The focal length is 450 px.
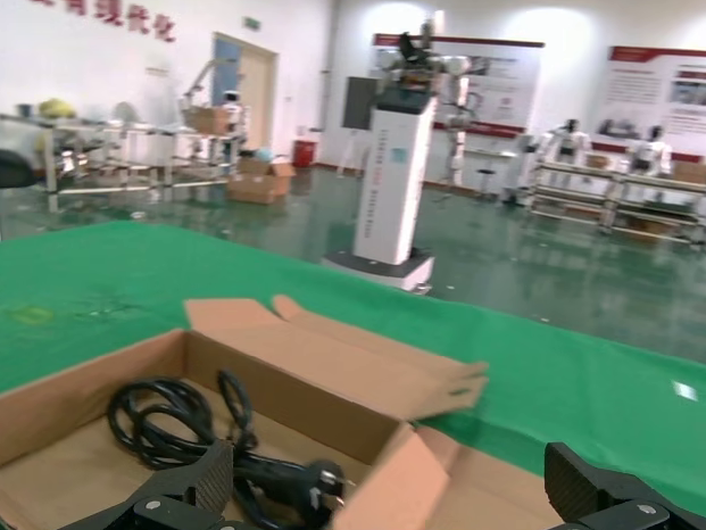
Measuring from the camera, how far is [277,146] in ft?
21.859

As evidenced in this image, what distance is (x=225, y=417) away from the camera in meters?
0.397

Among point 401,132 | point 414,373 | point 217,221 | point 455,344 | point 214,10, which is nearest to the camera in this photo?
point 414,373

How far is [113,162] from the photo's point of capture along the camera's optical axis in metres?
4.731

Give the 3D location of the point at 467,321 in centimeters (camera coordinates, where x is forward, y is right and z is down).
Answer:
(66.8, 17.2, 8.5)

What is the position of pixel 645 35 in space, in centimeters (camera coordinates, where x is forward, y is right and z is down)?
(545.4, 361.6, -283.8)

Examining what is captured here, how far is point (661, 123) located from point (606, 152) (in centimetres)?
67.9

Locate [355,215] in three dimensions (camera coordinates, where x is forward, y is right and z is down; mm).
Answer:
(4943, 24, -546)

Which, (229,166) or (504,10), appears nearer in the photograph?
(229,166)

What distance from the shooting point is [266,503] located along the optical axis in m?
0.307

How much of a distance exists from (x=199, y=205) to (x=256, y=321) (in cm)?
446.9

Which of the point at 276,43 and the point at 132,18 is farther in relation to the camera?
the point at 276,43

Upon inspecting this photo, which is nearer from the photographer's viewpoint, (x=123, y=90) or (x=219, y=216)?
(x=219, y=216)

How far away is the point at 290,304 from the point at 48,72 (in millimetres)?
4850

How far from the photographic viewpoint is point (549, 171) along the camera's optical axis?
19.059 ft

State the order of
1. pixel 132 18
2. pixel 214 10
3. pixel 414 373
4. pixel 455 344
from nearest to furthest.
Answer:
pixel 414 373 < pixel 455 344 < pixel 132 18 < pixel 214 10

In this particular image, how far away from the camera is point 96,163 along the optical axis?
15.173 ft

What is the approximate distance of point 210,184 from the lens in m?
5.551

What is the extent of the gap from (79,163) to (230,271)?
466.0cm

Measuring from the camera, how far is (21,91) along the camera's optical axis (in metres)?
4.023

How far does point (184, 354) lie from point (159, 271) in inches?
12.45

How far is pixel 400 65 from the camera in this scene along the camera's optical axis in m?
2.408

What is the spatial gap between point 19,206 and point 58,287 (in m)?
4.227
